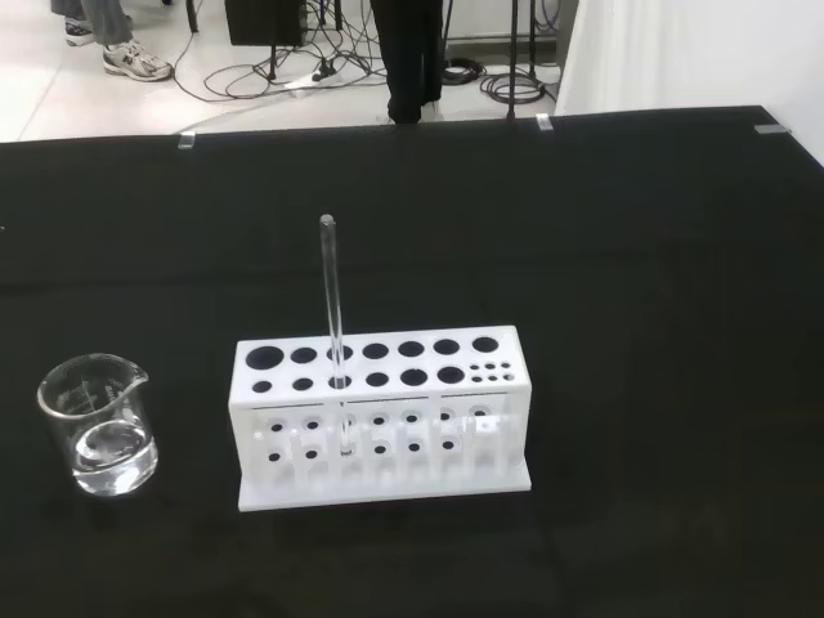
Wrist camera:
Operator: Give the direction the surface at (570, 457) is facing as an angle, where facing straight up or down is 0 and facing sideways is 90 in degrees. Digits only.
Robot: 0
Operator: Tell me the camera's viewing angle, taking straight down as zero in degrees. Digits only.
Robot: 50
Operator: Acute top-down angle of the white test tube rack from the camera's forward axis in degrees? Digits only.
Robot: 86
